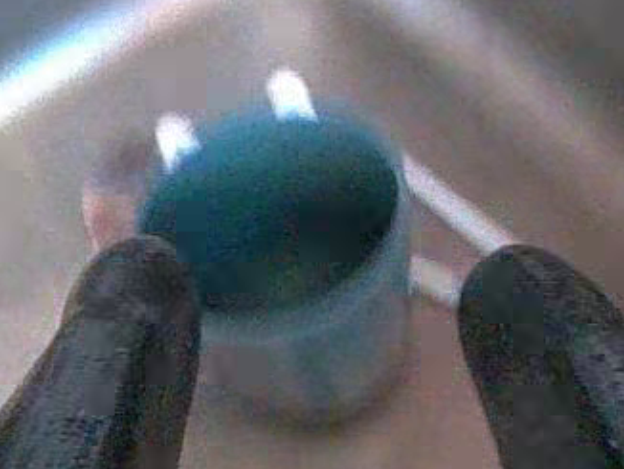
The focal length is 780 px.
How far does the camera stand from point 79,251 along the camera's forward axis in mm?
325

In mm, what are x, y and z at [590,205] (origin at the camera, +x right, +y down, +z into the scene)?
(109, -11, 309)

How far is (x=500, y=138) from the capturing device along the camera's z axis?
1.087ft

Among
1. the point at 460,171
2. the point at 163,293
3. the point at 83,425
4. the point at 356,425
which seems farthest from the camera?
the point at 460,171

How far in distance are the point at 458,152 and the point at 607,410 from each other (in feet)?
0.895

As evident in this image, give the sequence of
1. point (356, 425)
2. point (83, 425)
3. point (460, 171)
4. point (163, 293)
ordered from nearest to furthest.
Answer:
point (83, 425)
point (163, 293)
point (356, 425)
point (460, 171)

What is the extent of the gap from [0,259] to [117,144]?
72 millimetres

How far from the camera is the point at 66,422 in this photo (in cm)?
6.2

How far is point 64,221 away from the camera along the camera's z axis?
33.2 centimetres

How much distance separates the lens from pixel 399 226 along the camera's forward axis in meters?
0.220

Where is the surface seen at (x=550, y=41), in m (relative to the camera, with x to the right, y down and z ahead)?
(0.096, -0.078, 0.316)

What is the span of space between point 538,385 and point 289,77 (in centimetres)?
29.2

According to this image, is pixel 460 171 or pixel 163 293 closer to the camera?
pixel 163 293

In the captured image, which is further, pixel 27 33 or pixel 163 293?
pixel 27 33

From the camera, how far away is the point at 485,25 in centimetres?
33.6

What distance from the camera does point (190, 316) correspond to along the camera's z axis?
0.092 meters

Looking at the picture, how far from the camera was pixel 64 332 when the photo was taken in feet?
0.246

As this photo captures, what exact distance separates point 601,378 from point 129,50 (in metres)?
0.325

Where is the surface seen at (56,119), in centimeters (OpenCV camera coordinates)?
(-11.8, -5.3, 35.0)

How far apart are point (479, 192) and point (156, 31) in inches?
6.59

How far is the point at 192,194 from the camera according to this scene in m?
0.245

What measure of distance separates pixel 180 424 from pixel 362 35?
0.301m
